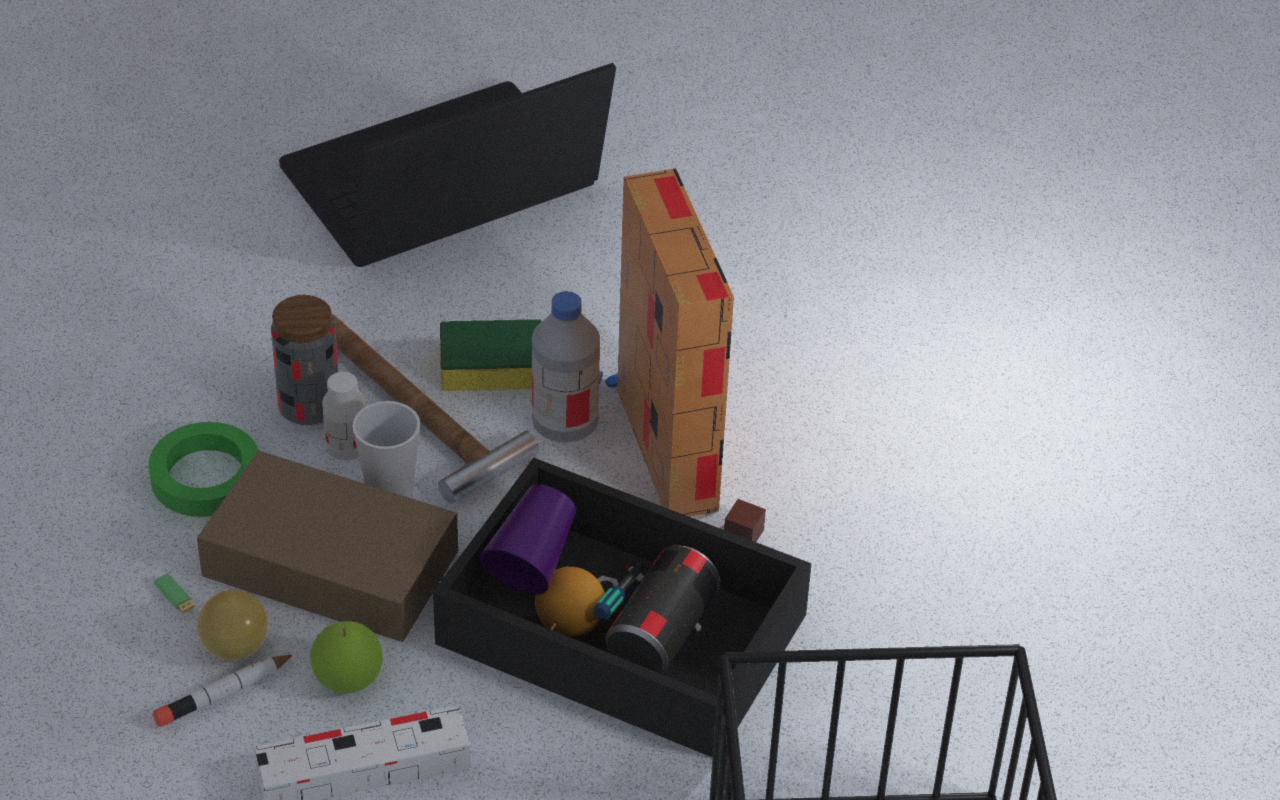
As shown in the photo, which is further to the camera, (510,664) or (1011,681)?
(510,664)

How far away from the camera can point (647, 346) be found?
8.703 ft

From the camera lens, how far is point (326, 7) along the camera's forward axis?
3.297 m

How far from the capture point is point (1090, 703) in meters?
2.546

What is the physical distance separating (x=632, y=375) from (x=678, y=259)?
234 millimetres

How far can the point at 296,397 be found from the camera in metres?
2.748

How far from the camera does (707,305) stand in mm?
2504

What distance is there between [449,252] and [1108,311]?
2.384ft

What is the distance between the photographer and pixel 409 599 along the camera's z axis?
8.391 feet

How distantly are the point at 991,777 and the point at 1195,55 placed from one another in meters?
1.191

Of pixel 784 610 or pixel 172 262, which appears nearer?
pixel 784 610

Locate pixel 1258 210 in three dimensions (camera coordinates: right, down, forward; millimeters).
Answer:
(705, -216, 3070)

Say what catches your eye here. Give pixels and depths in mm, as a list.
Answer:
- bottle [565,372]: 2705 mm
- sponge [486,354]: 2811 mm

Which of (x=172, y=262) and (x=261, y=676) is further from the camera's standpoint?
(x=172, y=262)

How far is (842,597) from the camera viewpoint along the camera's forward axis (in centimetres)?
263.3

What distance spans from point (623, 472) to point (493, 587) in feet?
0.674

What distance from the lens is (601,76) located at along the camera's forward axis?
291.4cm

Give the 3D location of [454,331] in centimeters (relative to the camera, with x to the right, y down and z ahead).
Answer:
(-19.5, -7.2, 283.5)
